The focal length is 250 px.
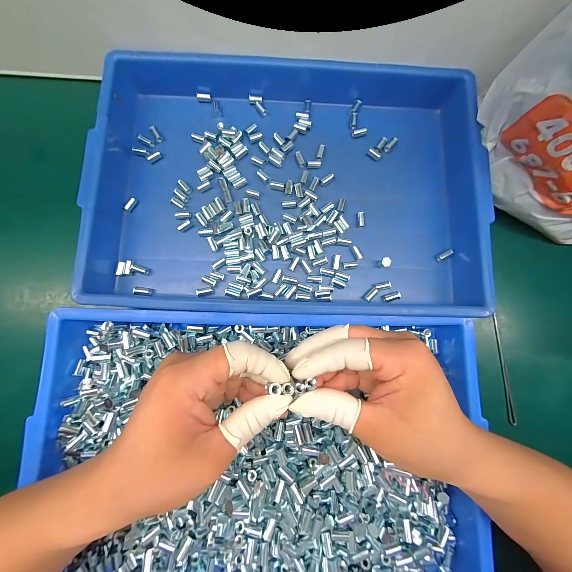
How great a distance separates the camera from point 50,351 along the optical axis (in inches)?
9.26

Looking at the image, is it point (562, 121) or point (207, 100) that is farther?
point (207, 100)

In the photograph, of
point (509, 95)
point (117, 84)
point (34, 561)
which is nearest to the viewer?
point (34, 561)

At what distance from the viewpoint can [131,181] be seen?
297 millimetres

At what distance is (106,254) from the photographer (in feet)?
0.90

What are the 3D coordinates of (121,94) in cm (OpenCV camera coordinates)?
(-19.3, -22.5, 29.0)

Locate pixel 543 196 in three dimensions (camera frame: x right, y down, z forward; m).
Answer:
(0.270, -0.094, 0.258)

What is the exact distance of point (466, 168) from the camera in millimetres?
277

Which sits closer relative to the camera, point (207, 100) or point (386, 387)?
point (386, 387)

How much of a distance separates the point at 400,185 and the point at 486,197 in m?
0.09

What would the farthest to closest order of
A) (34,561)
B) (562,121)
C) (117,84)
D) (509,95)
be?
1. (117,84)
2. (509,95)
3. (562,121)
4. (34,561)

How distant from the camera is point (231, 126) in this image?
0.30 m

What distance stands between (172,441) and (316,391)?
0.10 meters

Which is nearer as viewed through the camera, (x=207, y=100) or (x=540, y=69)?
(x=540, y=69)

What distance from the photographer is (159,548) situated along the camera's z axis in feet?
0.75

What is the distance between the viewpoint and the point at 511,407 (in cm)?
28.2

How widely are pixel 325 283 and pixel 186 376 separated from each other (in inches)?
7.00

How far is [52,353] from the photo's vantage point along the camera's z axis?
0.777ft

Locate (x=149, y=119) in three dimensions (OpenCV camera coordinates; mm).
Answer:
(-169, -206, 305)

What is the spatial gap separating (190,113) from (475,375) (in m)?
0.44

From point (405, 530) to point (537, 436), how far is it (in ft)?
0.60

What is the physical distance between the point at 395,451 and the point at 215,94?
0.41 meters

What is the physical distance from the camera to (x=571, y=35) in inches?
7.09
